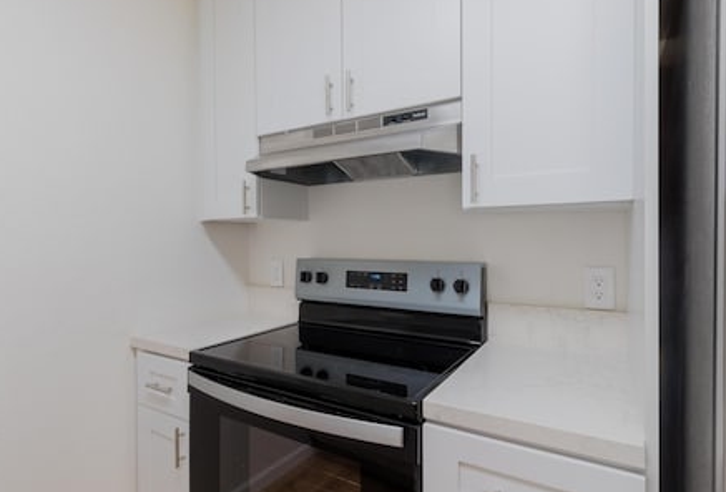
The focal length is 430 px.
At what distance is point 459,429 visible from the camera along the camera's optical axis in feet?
3.02

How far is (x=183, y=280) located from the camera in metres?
1.68

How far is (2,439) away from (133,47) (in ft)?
4.37

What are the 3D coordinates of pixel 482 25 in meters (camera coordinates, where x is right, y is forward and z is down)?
(0.31, 1.16, -0.59)

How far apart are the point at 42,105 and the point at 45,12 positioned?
0.96 feet

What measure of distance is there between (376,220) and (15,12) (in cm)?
134

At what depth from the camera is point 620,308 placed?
1328 millimetres

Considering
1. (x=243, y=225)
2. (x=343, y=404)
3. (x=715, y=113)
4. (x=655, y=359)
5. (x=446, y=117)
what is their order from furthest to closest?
(x=243, y=225), (x=446, y=117), (x=343, y=404), (x=655, y=359), (x=715, y=113)

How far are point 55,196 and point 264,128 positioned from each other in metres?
0.72

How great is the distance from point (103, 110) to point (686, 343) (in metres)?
1.69

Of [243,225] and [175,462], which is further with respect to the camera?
[243,225]

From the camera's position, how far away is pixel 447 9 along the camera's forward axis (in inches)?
47.3

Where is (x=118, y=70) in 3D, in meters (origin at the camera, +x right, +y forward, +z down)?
(-0.87, 1.42, -0.63)

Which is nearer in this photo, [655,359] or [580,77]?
[655,359]

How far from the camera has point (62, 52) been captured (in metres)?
1.25

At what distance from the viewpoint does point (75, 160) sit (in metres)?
1.30

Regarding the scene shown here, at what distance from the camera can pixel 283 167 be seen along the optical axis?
1.43 meters

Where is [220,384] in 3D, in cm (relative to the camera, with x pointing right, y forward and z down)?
(-42, 122, 40)

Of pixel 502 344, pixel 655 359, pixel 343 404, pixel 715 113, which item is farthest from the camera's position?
pixel 502 344

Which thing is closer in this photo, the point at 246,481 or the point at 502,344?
the point at 246,481

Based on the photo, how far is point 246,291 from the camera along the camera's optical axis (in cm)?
204

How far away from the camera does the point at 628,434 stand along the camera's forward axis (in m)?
0.82

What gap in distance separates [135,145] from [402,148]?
3.28 feet
